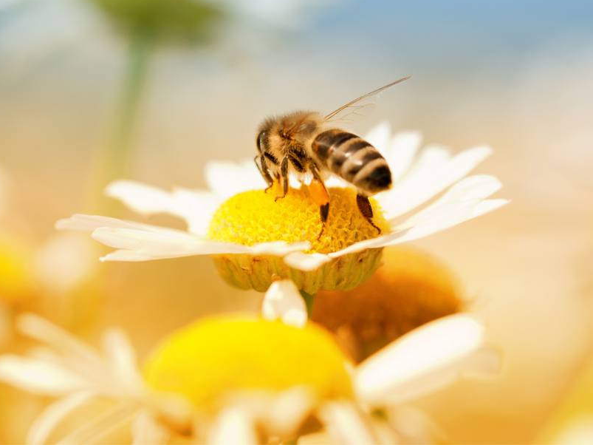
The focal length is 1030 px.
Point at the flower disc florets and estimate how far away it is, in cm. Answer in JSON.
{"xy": [247, 361], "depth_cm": 7.3}
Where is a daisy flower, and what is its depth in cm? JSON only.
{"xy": [296, 223], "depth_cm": 9.5}
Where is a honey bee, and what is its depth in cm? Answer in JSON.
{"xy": [324, 153], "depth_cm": 11.1}
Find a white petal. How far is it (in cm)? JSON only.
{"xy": [183, 245], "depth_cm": 9.0}
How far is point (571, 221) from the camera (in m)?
0.151
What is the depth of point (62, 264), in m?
0.156
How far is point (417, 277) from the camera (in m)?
0.106
